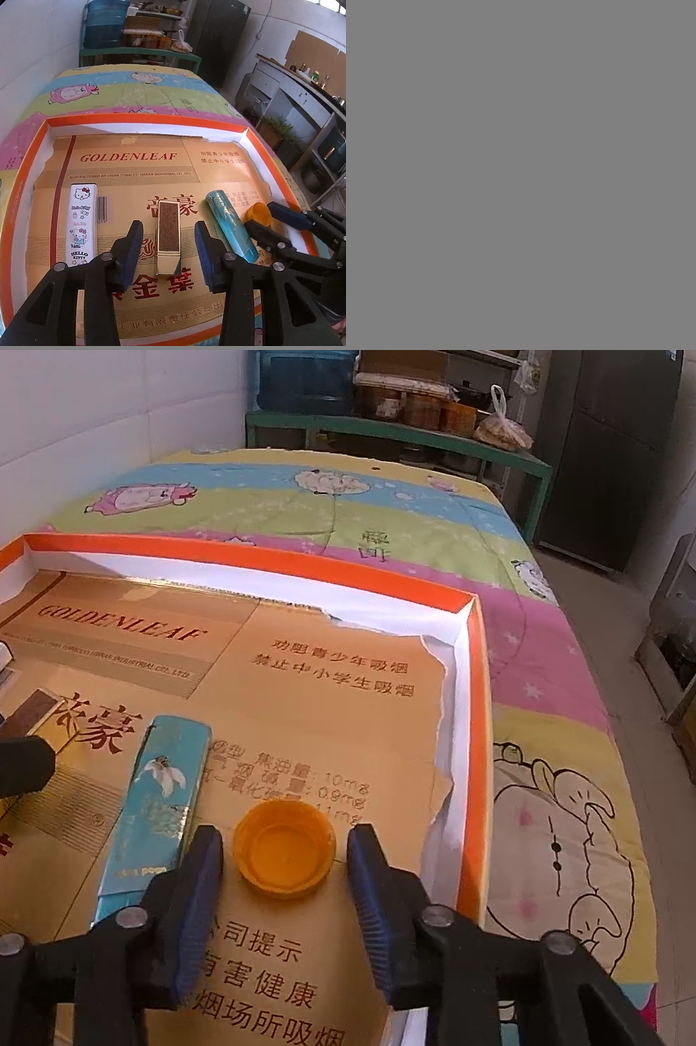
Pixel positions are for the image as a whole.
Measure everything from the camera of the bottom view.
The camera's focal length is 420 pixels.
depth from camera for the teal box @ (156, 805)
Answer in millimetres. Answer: 125 millimeters.
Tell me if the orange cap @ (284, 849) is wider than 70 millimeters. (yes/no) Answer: No.
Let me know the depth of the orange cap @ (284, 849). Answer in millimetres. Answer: 123 millimeters.
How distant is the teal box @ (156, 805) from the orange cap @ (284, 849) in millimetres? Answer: 42 millimeters.
